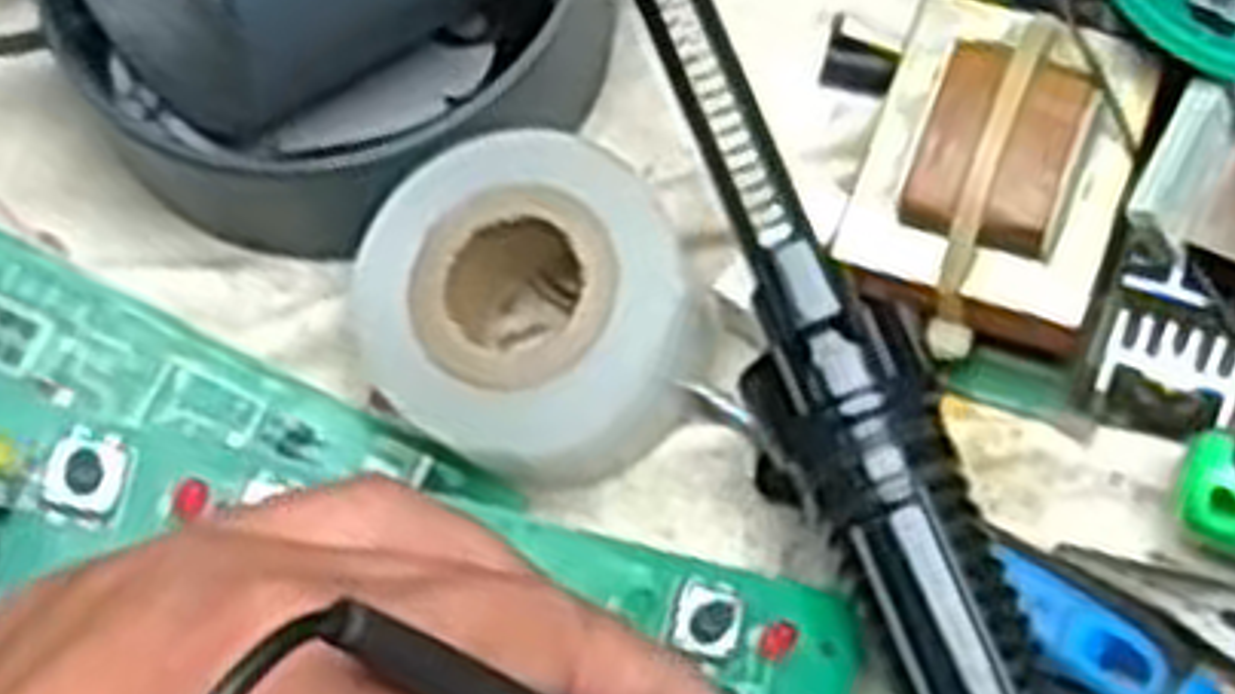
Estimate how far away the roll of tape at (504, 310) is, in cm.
41.1
